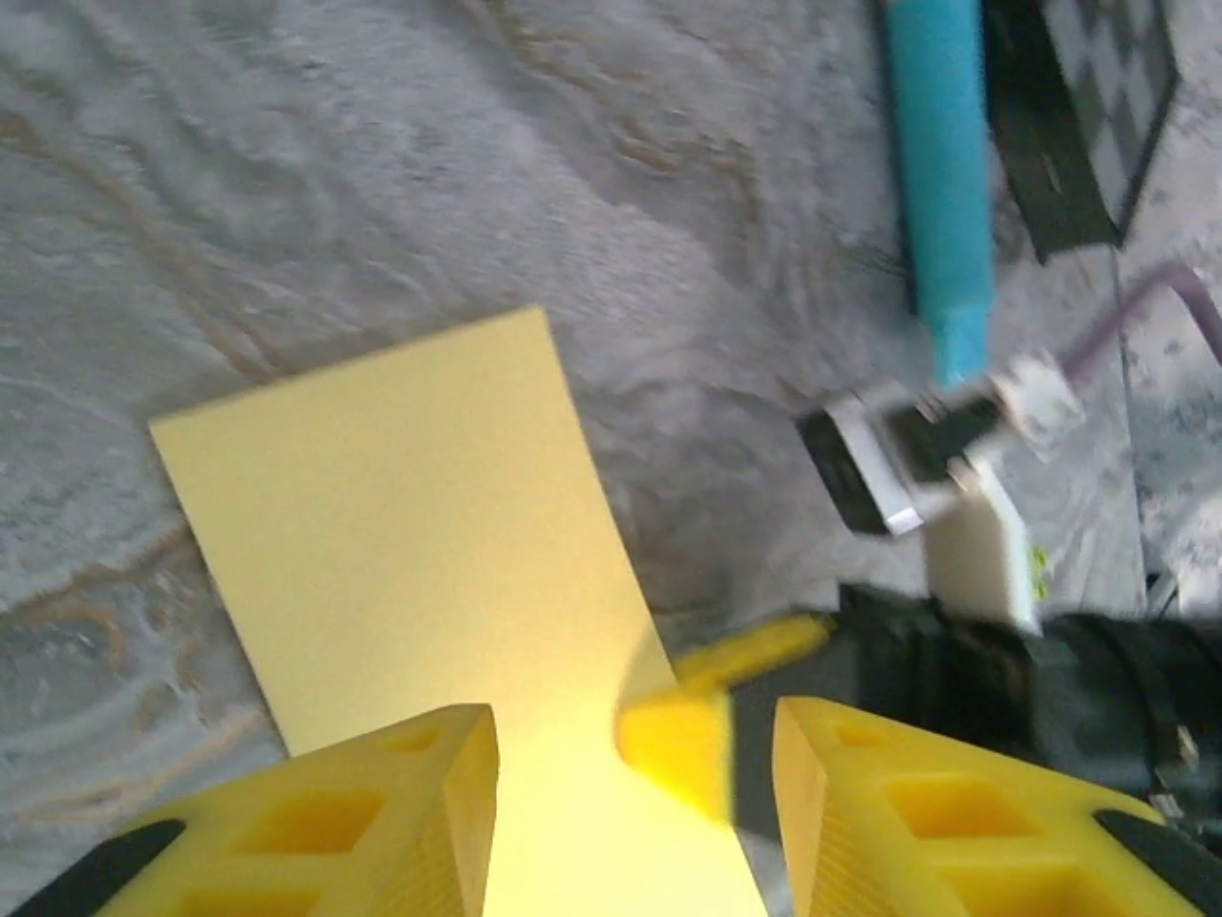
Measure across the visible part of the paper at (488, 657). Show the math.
True size ≈ 10.2 cm
Endpoints: (281, 734), (643, 600)
Size in pixels = √((643 − 281)² + (734 − 600)²) = 386 px
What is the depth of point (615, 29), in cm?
22.7
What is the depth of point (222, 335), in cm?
15.6
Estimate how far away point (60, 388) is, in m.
0.138
